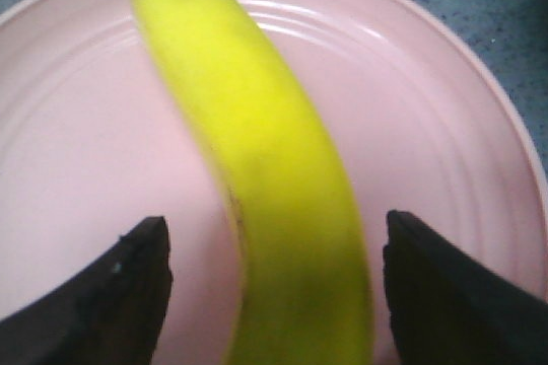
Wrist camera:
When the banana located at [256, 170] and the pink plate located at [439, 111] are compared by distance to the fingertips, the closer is the banana.
